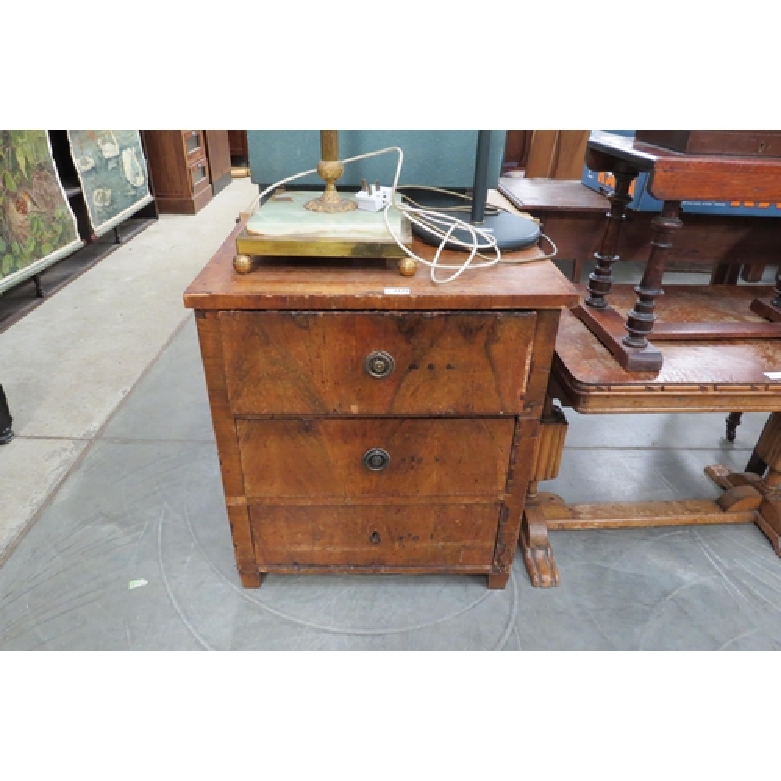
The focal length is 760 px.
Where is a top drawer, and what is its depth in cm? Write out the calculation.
Pixel: (377, 363)
Edges: (227, 363), (530, 360)
Span in the image = sqrt((530 - 227)^2 + (363 - 360)^2) = 303 px
True span ≈ 47.3 cm
Distance from the camera = focal length * true span / span in the image = 760 * 47.3 / 303 = 118.6 cm
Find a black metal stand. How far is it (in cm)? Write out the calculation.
Pixel: (488, 222)
Edges: (478, 131), (500, 250)
Span in the image = sqrt((500 - 478)^2 + (250 - 131)^2) = 121 px
True span ≈ 21.1 cm
Distance from the camera = focal length * true span / span in the image = 760 * 21.1 / 121 = 132.5 cm
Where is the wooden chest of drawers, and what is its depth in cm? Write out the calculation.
Pixel: (375, 411)
Edges: (210, 399), (538, 420)
Span in the image = sqrt((538 - 210)^2 + (420 - 399)^2) = 329 px
True span ≈ 53.4 cm
Distance from the camera = focal length * true span / span in the image = 760 * 53.4 / 329 = 123.4 cm
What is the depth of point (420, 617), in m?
1.450
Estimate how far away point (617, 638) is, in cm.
141.8
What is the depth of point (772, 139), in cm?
119.4
